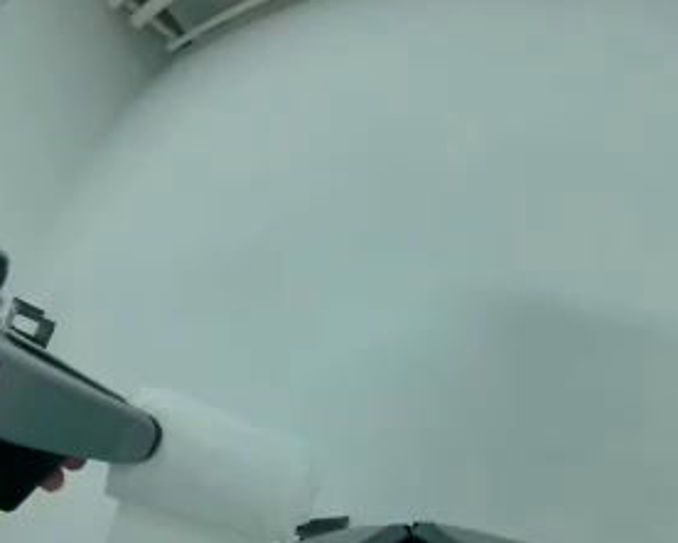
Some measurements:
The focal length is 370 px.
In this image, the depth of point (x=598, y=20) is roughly 525 millimeters.
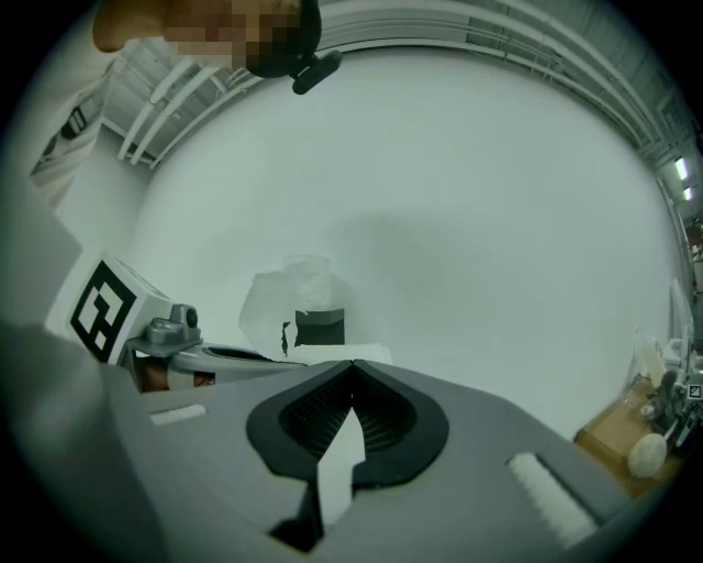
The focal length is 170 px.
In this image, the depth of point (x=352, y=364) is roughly 98 millimeters.
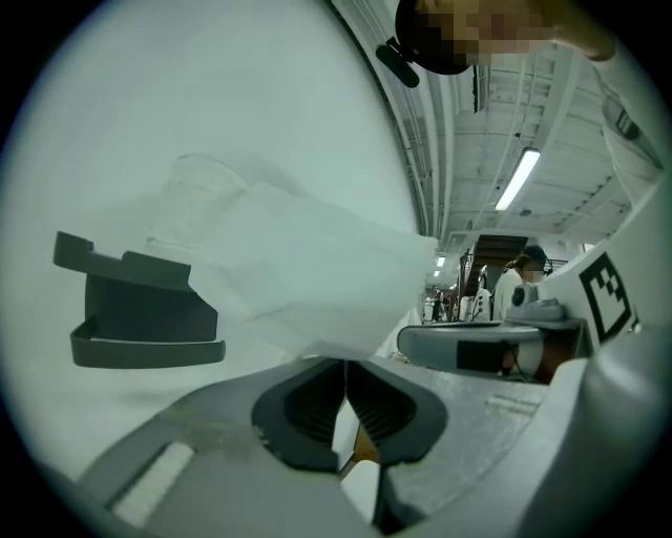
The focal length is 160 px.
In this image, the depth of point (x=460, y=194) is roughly 2093 millimeters.
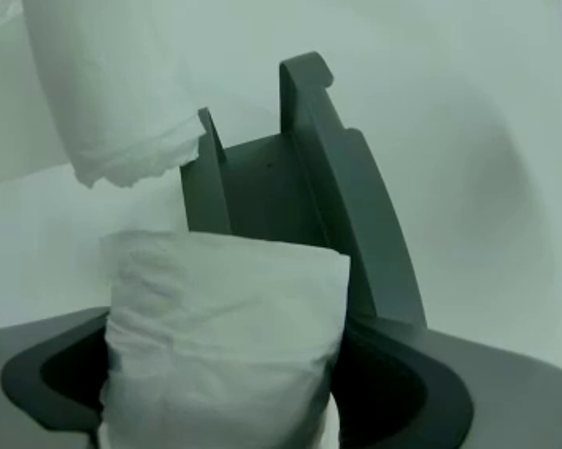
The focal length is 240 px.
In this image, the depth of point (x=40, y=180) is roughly 183 millimeters.
